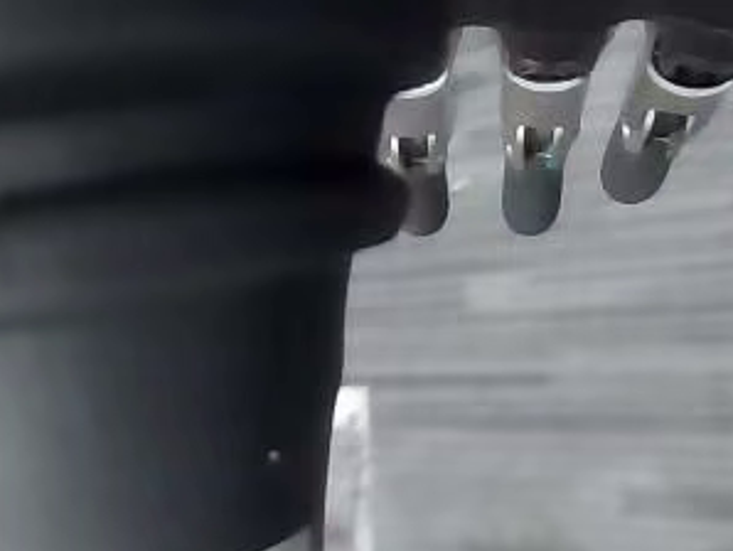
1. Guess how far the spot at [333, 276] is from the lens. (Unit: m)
Roughly 0.06 m from the viewpoint.
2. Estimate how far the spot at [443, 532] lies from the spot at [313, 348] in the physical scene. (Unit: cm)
Around 70 cm, point to point.
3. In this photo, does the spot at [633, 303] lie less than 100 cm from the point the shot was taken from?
yes
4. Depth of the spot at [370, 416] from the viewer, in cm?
That's 77 cm.
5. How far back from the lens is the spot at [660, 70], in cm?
The depth is 14 cm.
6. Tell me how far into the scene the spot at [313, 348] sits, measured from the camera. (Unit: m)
It's 0.06 m away.
